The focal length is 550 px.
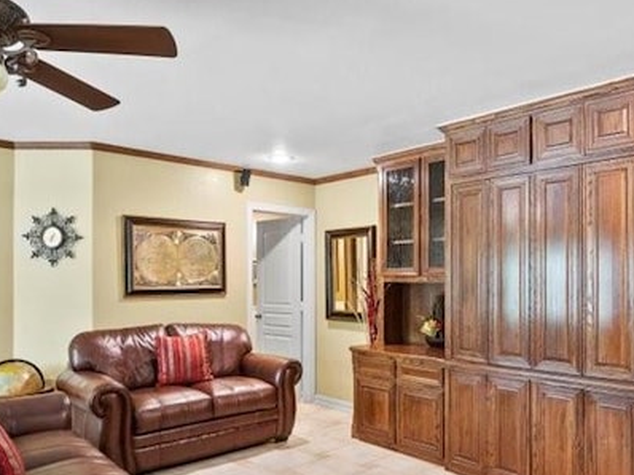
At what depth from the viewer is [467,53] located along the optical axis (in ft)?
8.76

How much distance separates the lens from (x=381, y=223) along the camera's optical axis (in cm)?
469

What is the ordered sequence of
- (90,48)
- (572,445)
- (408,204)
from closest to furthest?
1. (90,48)
2. (572,445)
3. (408,204)

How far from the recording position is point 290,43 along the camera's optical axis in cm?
264

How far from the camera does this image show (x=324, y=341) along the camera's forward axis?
5.75m

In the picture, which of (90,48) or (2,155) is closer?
(90,48)

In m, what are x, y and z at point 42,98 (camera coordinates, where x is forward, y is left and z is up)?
(3.57, 1.65, 0.83)

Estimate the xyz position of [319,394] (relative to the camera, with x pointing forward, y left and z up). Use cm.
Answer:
(578, -3, -169)

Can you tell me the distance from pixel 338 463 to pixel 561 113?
9.24ft

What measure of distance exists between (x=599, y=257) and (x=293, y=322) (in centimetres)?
362

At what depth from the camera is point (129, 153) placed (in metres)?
4.89

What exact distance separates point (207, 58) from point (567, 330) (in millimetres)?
2451

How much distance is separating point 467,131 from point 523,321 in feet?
4.39

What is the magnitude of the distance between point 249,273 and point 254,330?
23.5 inches

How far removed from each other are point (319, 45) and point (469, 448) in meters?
2.67

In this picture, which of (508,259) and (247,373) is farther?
(247,373)

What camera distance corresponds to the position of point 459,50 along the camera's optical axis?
2.64 meters

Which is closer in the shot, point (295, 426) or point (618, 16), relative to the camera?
point (618, 16)

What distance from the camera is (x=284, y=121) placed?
3907 millimetres

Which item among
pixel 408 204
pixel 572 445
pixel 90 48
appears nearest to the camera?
pixel 90 48

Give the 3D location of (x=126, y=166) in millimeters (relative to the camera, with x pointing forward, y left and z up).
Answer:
(4881, 1597, 584)

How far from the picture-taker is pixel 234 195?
5.53m

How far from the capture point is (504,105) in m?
3.42
